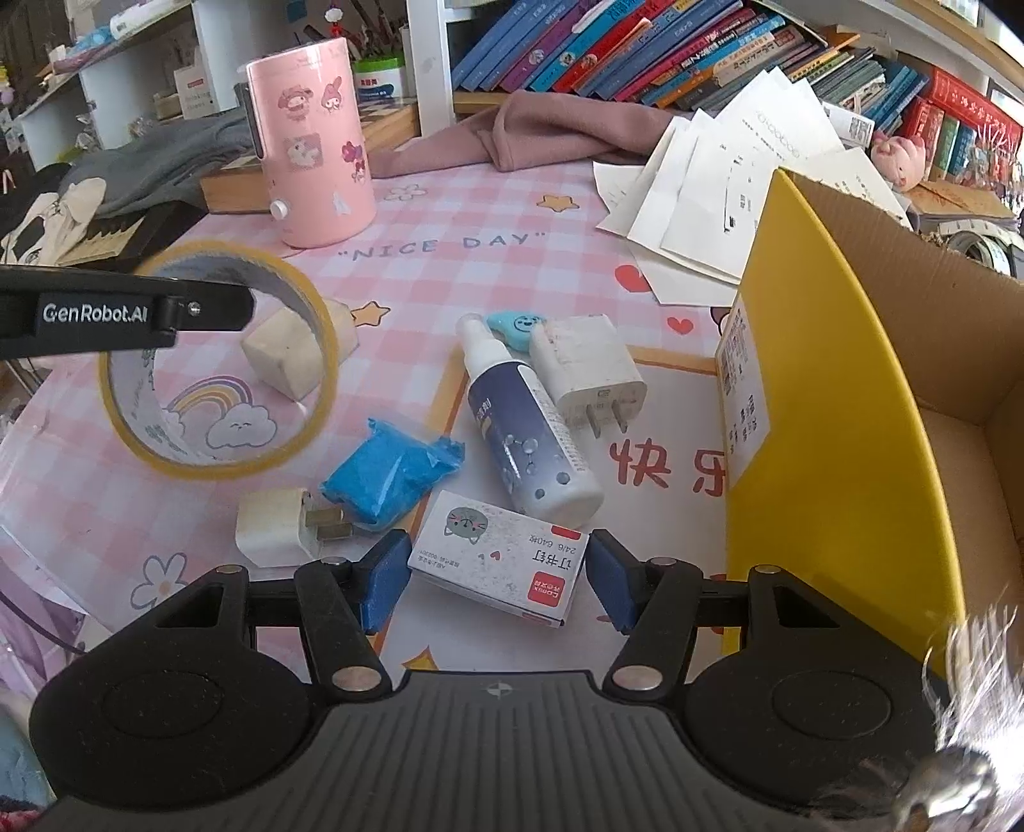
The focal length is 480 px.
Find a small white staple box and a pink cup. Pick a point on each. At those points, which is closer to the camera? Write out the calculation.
Small white staple box: pixel (510, 561), depth ≈ 13.4 cm
Pink cup: pixel (304, 111), depth ≈ 25.9 cm
Depths: 13.4 < 25.9
Closer to the camera: small white staple box
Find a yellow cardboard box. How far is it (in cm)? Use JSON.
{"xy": [872, 351], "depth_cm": 9.2}
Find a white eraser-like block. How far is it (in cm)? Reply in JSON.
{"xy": [282, 351], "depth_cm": 22.5}
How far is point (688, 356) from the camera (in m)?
0.25
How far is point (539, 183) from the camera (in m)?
0.40
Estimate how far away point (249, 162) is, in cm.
38.9
